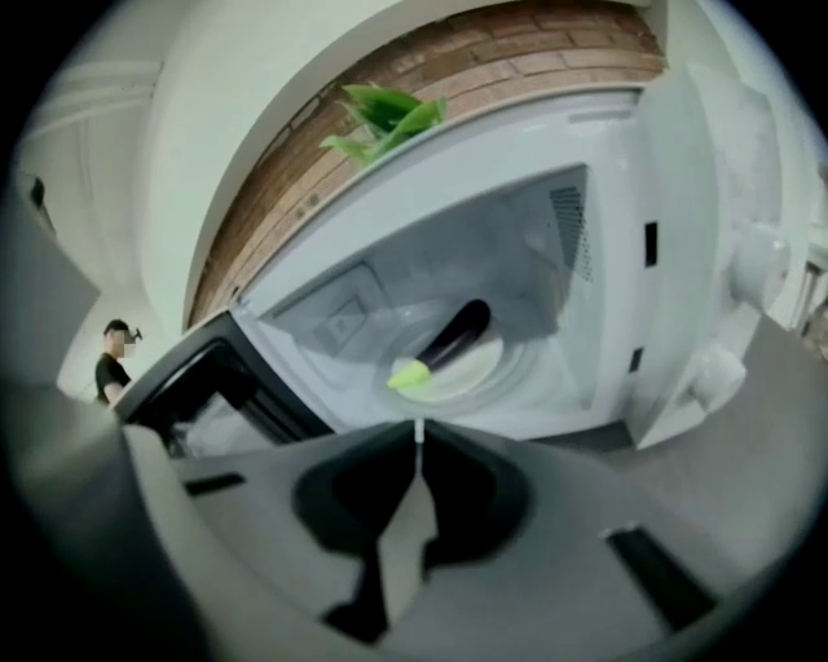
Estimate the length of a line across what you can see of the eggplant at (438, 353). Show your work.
True size ~ 14.1 cm
Edges: (406, 386), (487, 307)
Apparent size = sqrt((487 - 406)**2 + (386 - 307)**2) = 113 px
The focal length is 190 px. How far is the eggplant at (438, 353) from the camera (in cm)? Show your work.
Distance = focal length * true size / apparent size = 190 * 14.1 / 113 = 23.7 cm
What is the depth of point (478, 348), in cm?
24.7
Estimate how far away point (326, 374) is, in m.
0.243
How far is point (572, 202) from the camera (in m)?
0.077
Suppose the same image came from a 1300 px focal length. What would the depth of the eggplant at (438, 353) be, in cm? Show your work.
Distance = focal length * true size / apparent size = 1300 * 14.1 / 113 = 162.2 cm
